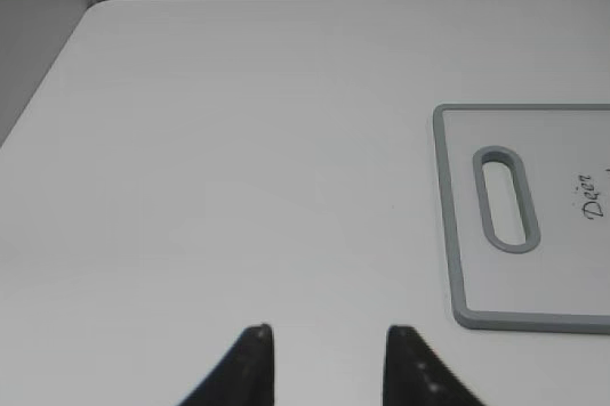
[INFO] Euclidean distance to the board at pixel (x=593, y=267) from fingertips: 33 centimeters
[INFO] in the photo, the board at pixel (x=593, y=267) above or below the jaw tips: above
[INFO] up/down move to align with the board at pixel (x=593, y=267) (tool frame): down 10 centimeters
